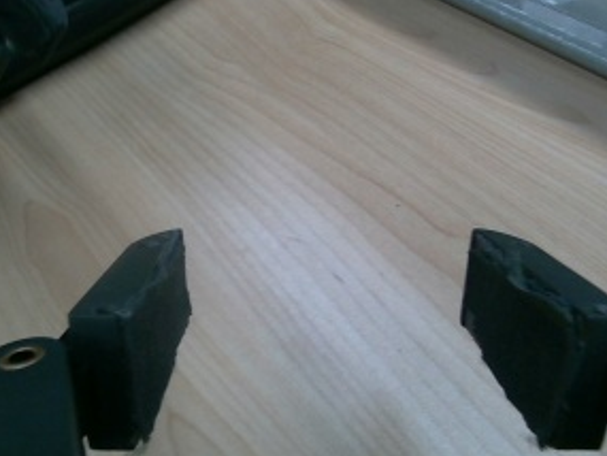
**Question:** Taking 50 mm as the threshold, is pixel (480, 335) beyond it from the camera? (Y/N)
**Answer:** Y

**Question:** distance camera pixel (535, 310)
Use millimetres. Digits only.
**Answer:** 77

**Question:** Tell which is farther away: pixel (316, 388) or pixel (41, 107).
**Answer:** pixel (41, 107)

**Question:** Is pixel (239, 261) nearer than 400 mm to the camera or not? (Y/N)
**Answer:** Y

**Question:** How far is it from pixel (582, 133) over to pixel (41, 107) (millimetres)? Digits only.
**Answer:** 277

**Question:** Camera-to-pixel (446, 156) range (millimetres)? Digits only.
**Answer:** 216

